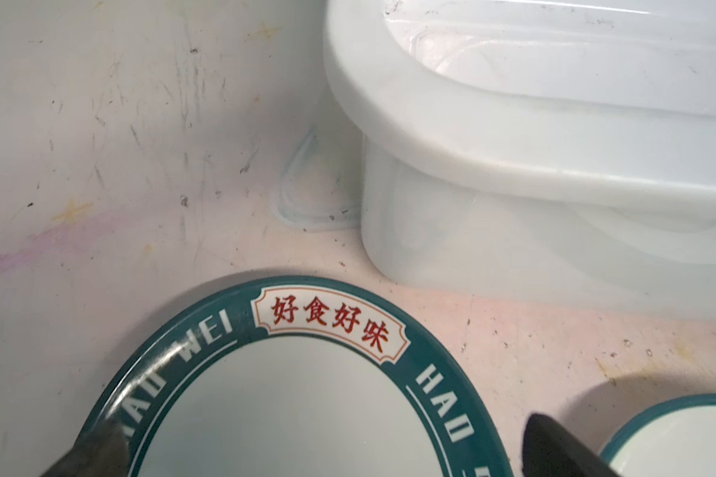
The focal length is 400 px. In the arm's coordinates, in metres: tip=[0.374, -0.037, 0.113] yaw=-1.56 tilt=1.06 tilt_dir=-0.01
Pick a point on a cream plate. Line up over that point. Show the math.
Cream plate: at (295, 409)
Where the gripper would land: (309, 461)
Gap right in the image ≈ -0.007 m
Gap up in the image ≈ 0.019 m
Image right, in the arm's axes = (cos(yaw), sin(yaw)) = (cos(-1.56), sin(-1.56)) = (0.011, -1.000)
Image up, in the arm's axes = (-sin(yaw), cos(yaw)) = (1.000, 0.011)
Move = gap right × image right + gap up × image up = -0.007 × (0.011, -1.000) + 0.019 × (1.000, 0.011) = (0.019, 0.007) m
Target = tip + move = (0.374, -0.037) + (0.019, 0.007) = (0.393, -0.030) m
Distance to move = √(0.019² + 0.007²) = 0.02025 m
Lined up to begin with (within 0.02 m)? 0.02025 ≥ 0.02, so no
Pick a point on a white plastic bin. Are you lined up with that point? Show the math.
White plastic bin: at (618, 22)
Where the gripper would land: (309, 461)
Gap right in the image ≈ 0.261 m
Gap up in the image ≈ 0.295 m
Image right, in the arm's axes = (cos(yaw), sin(yaw)) = (cos(-1.56), sin(-1.56)) = (0.011, -1.000)
Image up, in the arm's axes = (-sin(yaw), cos(yaw)) = (1.000, 0.011)
Move = gap right × image right + gap up × image up = 0.261 × (0.011, -1.000) + 0.295 × (1.000, 0.011) = (0.298, -0.258) m
Target = tip + move = (0.374, -0.037) + (0.298, -0.258) = (0.672, -0.295) m
Distance to move = √(0.298² + (-0.258)²) = 0.394 m
Lined up (within 0.02 m)? 0.394 ≥ 0.02, so no
